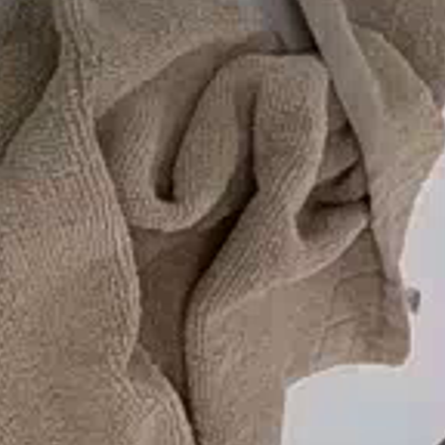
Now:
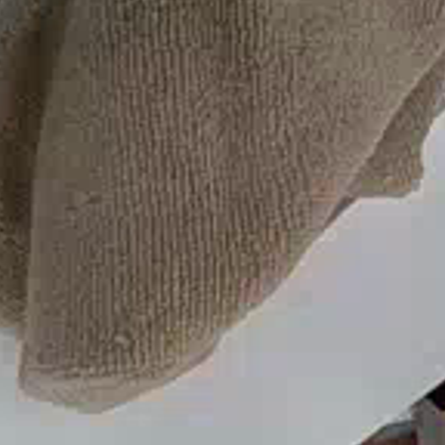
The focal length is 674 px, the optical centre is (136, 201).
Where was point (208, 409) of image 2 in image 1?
out of view
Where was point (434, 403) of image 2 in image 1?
out of view
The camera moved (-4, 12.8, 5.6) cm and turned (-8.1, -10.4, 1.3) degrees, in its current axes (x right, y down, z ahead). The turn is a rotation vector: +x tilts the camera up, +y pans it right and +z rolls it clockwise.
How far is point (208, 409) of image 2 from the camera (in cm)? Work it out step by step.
Match in image 1: out of view, so can't triangulate
Depth by eye ≈ 34.8 cm
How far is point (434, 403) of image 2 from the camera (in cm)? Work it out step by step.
Match in image 1: out of view, so can't triangulate
Depth by eye ≈ 210.2 cm
